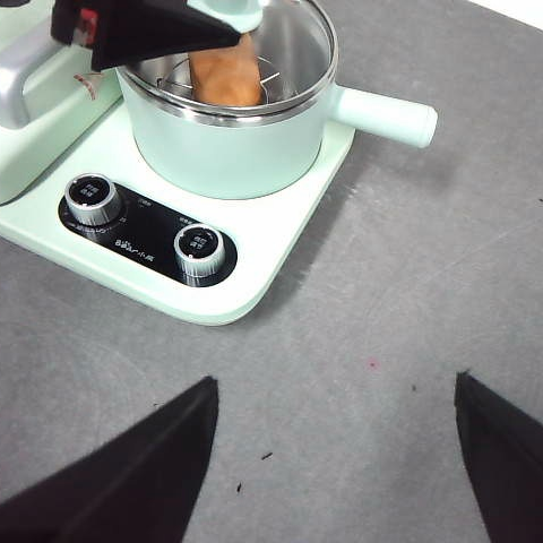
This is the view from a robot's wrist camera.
Prompt: From the camera's perspective, if the gripper moves sideways to knock the pot handle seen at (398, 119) aside, is the gripper side farthest from the pot handle its right or left?
A: left B: right
Response: A

Prompt: If the photo were cut vertically halfway between the orange-brown potato and the pot handle, would the orange-brown potato be on the left or right piece?
A: left B: right
Response: A

